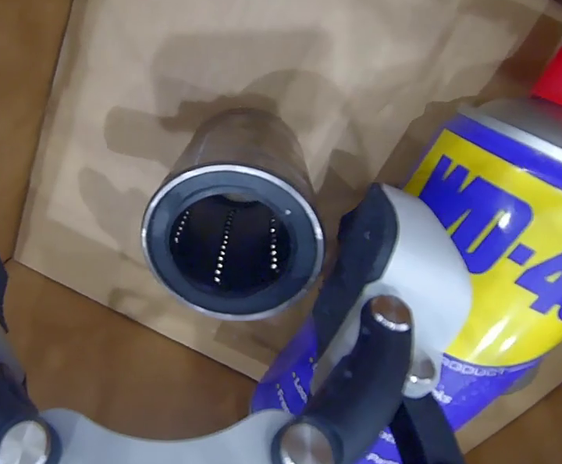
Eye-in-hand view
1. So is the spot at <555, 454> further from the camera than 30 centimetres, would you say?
no
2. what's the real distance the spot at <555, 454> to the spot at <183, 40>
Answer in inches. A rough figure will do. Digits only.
10
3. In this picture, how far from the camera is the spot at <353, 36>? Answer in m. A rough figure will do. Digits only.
0.14
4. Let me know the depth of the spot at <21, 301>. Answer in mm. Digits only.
168
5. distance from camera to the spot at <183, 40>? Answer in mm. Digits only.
135
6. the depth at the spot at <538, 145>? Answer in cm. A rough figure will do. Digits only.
9
